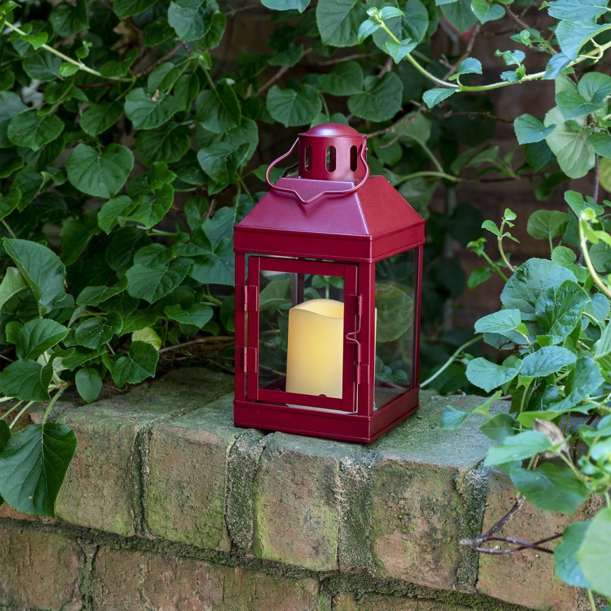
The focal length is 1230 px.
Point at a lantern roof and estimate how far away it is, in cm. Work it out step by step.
Pixel: (330, 205)
Edge pixels: (235, 227), (406, 202)
Apparent span = sqrt((406 - 235)**2 + (227 - 202)**2) = 173 px
True span ~ 13.3 cm
Distance from the camera = focal length * true span / apparent span = 1230 * 13.3 / 173 = 94.6 cm
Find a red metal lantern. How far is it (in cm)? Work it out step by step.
Pixel: (328, 297)
Edge pixels: (320, 436), (334, 123)
Apparent span = sqrt((334 - 320)**2 + (436 - 123)**2) = 313 px
True span ~ 24.4 cm
Distance from the camera = focal length * true span / apparent span = 1230 * 24.4 / 313 = 95.9 cm
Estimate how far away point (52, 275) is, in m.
1.07
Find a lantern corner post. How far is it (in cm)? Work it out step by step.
Pixel: (366, 339)
Edge pixels: (366, 415), (367, 261)
Apparent span = sqrt((367 - 366)**2 + (415 - 261)**2) = 154 px
True span ~ 11.6 cm
Distance from the camera = focal length * true span / apparent span = 1230 * 11.6 / 154 = 92.6 cm
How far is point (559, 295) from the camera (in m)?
0.91
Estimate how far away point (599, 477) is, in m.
0.80
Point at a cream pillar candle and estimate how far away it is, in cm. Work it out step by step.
Pixel: (316, 348)
Edge pixels: (313, 394), (318, 299)
Apparent span = sqrt((318 - 313)**2 + (394 - 299)**2) = 95 px
True span ~ 7.5 cm
Distance from the camera = focal length * true span / apparent span = 1230 * 7.5 / 95 = 97.1 cm
